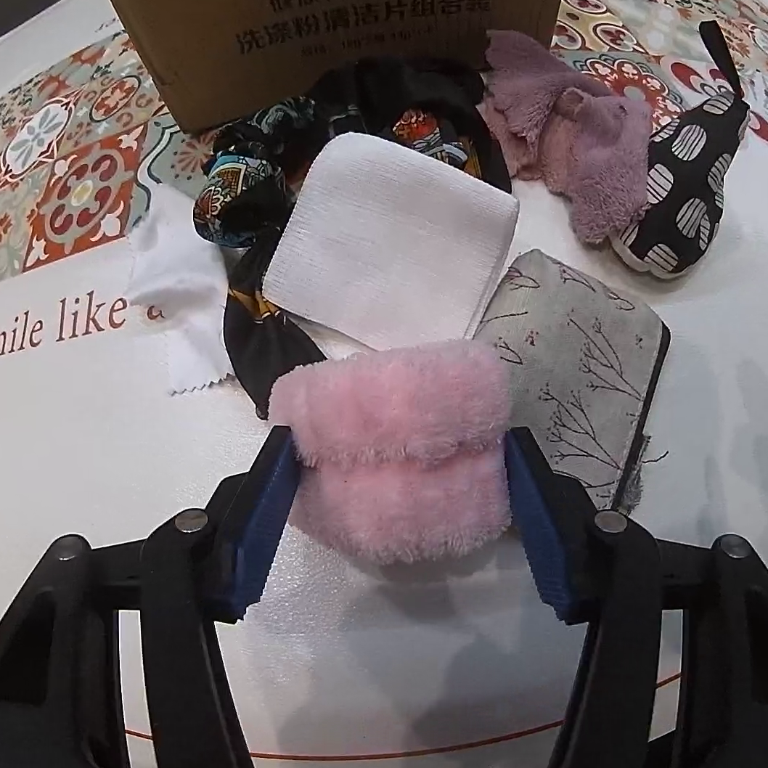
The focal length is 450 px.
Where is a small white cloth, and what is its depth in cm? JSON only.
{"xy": [393, 247], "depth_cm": 16.5}
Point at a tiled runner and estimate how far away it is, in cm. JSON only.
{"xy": [46, 175], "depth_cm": 24.5}
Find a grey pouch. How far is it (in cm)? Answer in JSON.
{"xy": [583, 348], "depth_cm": 16.1}
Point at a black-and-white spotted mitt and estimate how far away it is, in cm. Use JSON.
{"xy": [692, 152], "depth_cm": 14.5}
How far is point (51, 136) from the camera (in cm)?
26.4
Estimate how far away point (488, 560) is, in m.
0.151
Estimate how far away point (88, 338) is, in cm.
19.4
